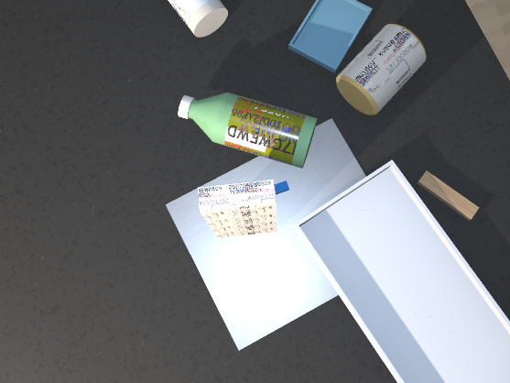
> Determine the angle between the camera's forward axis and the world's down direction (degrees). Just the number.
12
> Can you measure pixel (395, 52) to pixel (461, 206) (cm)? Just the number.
22.4
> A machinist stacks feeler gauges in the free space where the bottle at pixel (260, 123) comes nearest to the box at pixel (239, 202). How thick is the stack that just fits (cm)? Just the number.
6.2
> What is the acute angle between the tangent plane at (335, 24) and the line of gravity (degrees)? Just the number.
90
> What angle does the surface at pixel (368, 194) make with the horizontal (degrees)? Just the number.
0
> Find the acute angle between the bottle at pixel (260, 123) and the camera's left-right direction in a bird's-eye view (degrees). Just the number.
18
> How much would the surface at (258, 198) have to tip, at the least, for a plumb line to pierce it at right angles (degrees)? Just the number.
0
